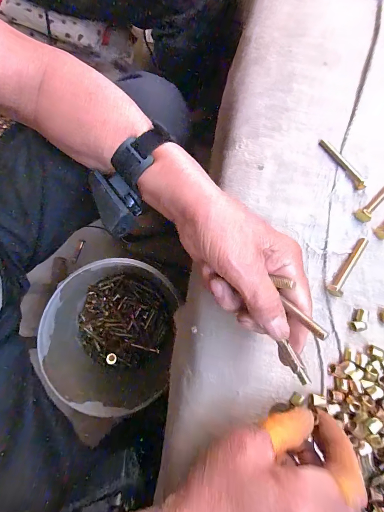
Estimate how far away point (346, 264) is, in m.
0.28
